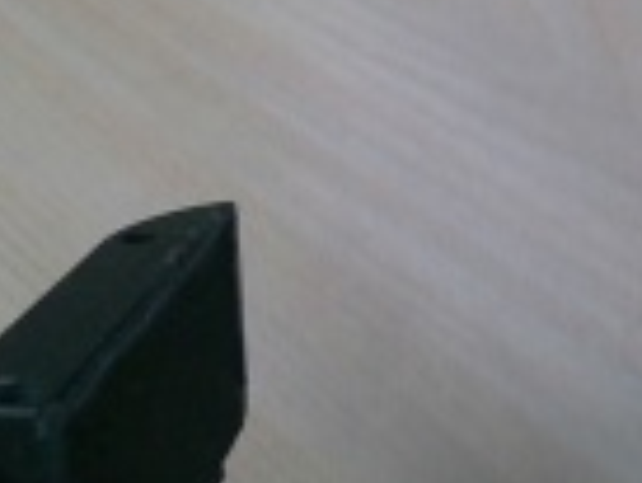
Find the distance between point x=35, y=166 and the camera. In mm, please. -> 169 mm or so.
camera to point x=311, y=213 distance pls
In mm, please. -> Estimated at 155 mm.
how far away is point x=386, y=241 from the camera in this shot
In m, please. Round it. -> It's about 0.15 m away.
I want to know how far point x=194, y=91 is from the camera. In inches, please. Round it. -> The depth is 7 in.
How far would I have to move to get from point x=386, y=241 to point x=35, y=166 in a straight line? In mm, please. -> About 57 mm.
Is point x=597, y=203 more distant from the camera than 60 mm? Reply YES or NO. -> YES
